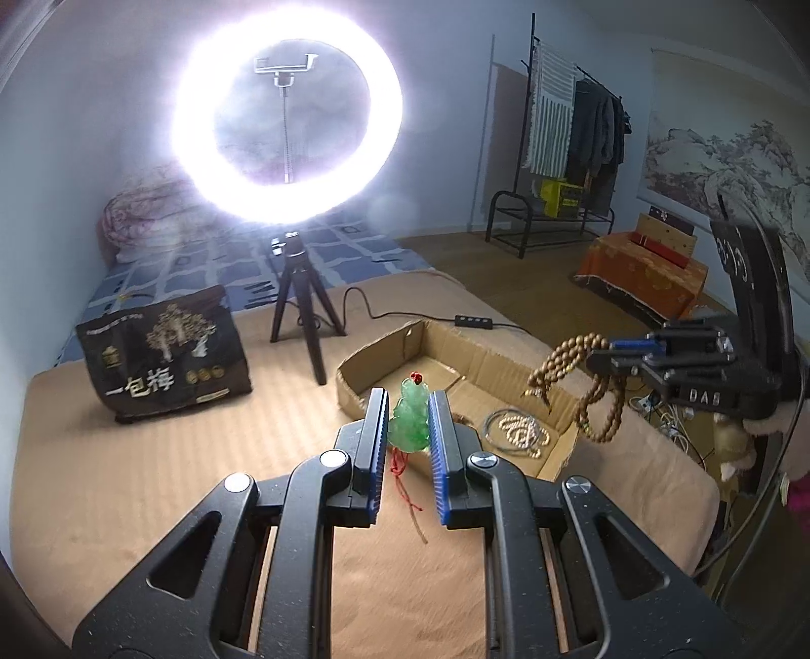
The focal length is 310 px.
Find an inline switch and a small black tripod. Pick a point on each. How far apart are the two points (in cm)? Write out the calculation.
Inline switch: pixel (474, 321), depth ≈ 55.0 cm
Small black tripod: pixel (302, 315), depth ≈ 39.7 cm
Difference in the image plane ≈ 25.7 cm
Depth difference = 55.0 - 39.7 = 15.3 cm
Straight-line distance = √(difference in the image plane² + depth difference²) = √(25.7² + 15.3²) = 29.9 cm
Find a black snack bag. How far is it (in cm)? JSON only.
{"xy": [165, 353], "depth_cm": 30.2}
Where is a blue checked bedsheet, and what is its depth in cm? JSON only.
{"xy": [324, 249], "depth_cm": 87.4}
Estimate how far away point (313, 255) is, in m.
0.82
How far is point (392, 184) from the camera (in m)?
1.75
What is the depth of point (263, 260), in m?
0.78
